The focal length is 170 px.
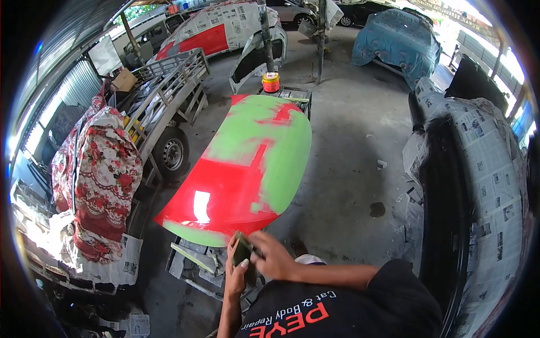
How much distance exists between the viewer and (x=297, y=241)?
1489 millimetres

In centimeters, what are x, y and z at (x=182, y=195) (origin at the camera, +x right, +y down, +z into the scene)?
(-58.1, 14.2, 96.7)

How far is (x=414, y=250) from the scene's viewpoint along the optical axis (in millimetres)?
1224

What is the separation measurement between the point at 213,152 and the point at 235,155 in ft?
0.549

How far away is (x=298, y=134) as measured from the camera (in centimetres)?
105.5

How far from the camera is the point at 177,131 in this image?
1.759 m

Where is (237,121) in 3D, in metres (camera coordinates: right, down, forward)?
(-0.271, -0.365, 1.177)

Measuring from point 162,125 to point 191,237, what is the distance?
1110 millimetres

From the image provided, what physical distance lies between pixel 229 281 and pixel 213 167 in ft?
2.472

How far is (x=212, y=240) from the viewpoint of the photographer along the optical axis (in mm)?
847

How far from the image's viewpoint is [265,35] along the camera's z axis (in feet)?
6.425

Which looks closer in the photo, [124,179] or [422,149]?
[124,179]

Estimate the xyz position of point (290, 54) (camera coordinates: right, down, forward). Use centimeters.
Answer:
(29.3, -230.9, 279.9)

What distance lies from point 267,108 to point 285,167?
0.555 metres

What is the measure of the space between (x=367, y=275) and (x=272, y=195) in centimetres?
60.9

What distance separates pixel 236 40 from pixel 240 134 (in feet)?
11.458

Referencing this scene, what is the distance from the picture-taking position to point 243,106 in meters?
1.309

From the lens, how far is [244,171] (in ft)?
3.122

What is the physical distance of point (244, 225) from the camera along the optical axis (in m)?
0.847
